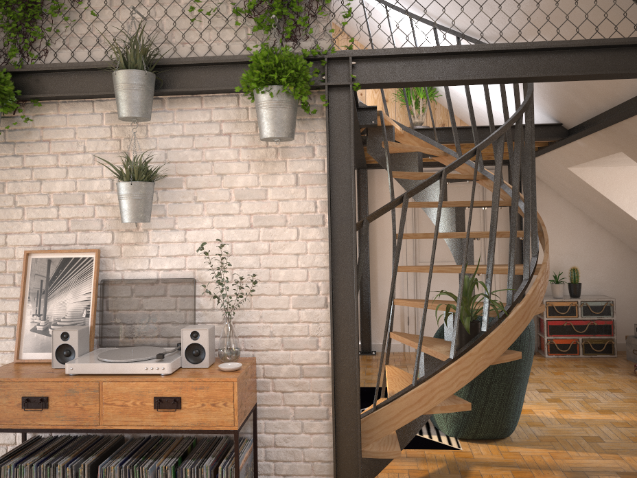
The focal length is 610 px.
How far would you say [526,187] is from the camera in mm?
3784

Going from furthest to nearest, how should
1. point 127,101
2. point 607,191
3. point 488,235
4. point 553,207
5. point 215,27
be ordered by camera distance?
point 553,207
point 607,191
point 488,235
point 215,27
point 127,101

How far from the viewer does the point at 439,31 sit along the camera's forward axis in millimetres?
5397

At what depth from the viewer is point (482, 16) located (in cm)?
447

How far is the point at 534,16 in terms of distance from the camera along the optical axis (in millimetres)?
3913

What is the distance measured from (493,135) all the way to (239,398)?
200 cm

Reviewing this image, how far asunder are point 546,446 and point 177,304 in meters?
2.94

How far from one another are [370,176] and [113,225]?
4.96 meters

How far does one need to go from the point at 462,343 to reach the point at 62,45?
2.78 meters

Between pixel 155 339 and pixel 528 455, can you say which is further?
pixel 528 455

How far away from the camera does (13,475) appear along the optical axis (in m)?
2.90

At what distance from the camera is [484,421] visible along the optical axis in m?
4.54

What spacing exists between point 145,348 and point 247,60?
1.55m

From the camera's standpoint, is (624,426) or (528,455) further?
(624,426)

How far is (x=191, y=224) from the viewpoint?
3.24 metres

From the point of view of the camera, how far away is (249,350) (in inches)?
127

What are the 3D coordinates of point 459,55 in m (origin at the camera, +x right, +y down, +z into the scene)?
(0.72, -0.93, 3.04)

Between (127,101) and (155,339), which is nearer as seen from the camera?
(127,101)

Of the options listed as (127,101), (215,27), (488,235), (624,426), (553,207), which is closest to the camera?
(127,101)

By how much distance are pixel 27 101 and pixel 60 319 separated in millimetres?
1195

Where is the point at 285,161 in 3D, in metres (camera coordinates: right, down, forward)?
(-0.17, -0.41, 3.18)

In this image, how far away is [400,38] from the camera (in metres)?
6.38

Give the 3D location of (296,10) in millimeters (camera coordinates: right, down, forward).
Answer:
(-115, -1174, 3074)
